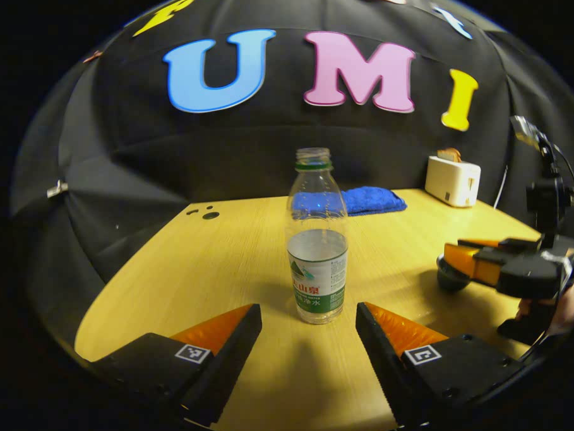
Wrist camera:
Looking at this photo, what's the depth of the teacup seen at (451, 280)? Looks like 19.3cm.
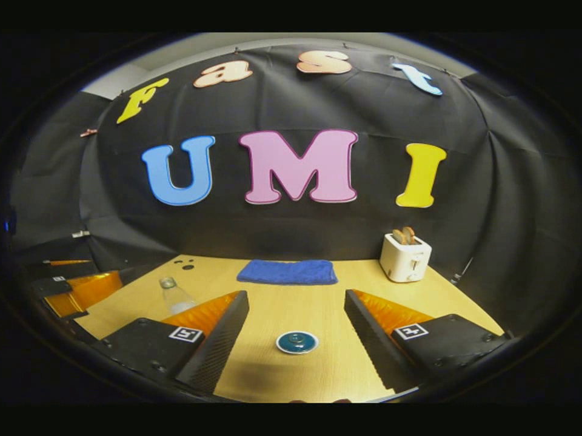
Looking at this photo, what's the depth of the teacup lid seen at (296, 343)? Looks like 34.3cm.
